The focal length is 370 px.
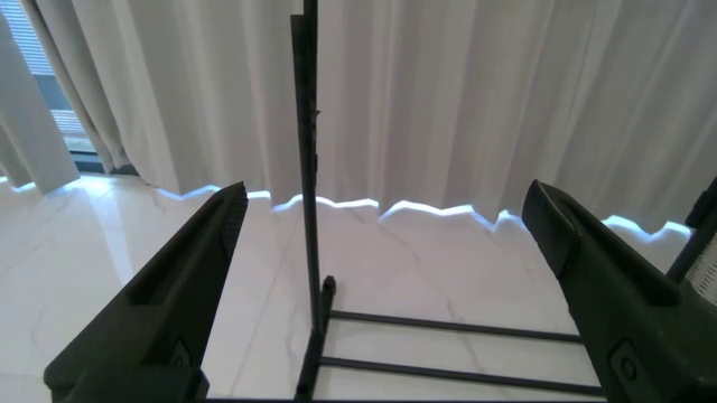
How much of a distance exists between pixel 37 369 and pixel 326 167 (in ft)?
3.235

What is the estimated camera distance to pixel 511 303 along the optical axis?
1.061 metres

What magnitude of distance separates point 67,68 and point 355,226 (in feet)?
3.798

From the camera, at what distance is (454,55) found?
3.711 feet

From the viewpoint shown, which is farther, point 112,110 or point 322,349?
point 112,110

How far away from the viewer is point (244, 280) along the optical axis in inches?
43.03

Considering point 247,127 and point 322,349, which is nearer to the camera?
point 322,349

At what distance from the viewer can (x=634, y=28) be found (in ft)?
3.426

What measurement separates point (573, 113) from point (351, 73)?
72.6 cm

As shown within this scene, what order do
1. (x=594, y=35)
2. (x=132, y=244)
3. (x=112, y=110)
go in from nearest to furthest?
(x=594, y=35), (x=132, y=244), (x=112, y=110)

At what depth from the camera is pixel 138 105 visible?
1.321 m

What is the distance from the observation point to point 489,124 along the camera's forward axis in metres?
1.246

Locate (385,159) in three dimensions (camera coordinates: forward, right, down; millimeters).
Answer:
(1305, 104, -158)

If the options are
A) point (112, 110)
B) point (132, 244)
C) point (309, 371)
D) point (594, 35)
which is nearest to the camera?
point (309, 371)

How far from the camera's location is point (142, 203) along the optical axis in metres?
1.402

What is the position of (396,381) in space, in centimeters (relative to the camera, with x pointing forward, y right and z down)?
(84.5, 9.1, 41.4)

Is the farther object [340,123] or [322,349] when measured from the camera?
[340,123]

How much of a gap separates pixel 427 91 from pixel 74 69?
1232 mm

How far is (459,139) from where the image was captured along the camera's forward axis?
4.191ft

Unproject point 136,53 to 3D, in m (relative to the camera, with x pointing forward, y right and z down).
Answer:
(1.186, -0.729, -0.498)

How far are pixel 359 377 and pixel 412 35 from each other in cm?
97.6

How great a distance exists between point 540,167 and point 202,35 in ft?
4.021

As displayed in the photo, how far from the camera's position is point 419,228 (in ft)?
4.430
